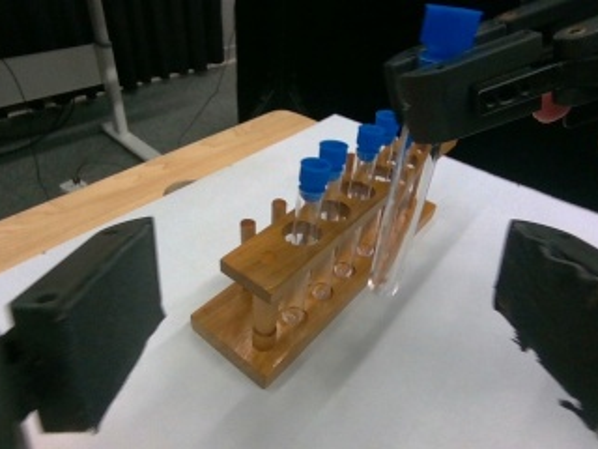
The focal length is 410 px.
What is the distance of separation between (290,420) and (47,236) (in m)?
0.279

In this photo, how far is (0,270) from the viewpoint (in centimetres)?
32.8

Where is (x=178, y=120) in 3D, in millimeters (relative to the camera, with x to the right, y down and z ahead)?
(-582, -500, 1941)

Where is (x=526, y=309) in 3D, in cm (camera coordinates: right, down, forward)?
(4.4, 1.6, 7.9)

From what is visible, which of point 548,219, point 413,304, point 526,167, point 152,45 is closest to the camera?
point 413,304

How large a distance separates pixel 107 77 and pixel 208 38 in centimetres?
105.0

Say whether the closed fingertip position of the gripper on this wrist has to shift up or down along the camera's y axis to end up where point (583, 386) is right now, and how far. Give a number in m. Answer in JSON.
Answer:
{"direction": "down", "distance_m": 0.019}

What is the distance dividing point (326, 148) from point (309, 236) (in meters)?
0.049

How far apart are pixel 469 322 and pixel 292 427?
0.496ft

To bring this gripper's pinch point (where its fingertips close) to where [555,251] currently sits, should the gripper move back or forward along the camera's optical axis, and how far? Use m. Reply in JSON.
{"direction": "back", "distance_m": 0.041}

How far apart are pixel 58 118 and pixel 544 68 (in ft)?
7.112

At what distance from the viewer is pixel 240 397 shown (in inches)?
9.39

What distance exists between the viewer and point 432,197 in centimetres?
42.3

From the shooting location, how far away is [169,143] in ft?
5.780

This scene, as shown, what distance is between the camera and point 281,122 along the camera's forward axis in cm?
58.7

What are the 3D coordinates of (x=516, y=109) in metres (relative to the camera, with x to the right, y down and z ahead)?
(0.067, -0.035, 0.125)

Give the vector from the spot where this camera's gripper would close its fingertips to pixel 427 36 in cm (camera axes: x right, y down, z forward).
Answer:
(3.3, -6.7, 1.5)

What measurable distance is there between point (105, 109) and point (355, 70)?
1.402 metres

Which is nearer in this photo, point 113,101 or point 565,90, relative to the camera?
point 565,90

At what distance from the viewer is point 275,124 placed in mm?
579

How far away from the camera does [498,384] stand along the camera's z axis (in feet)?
0.847

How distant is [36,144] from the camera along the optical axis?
167.0 cm

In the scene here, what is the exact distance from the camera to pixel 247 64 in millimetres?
1413

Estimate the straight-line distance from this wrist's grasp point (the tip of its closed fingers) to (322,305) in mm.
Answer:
174

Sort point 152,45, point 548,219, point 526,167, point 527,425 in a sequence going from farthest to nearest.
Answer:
point 152,45 > point 526,167 > point 548,219 > point 527,425

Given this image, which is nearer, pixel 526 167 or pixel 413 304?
pixel 413 304

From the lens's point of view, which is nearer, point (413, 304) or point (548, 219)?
point (413, 304)
